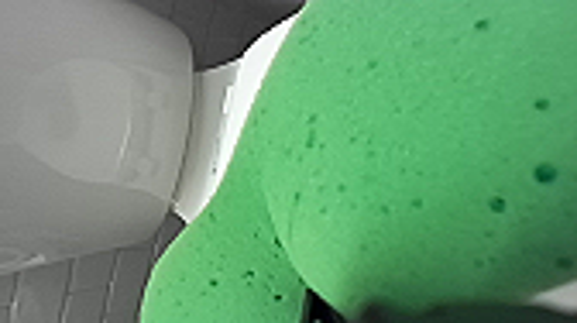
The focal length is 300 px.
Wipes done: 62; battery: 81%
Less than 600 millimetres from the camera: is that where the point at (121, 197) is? Yes.
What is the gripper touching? It seems to be touching a green, sponge-like object with small holes.
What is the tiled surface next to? The grey tiles are next to the glossy white fixture.
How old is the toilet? Can't tell from the photo.
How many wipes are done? 62 wipes are done.
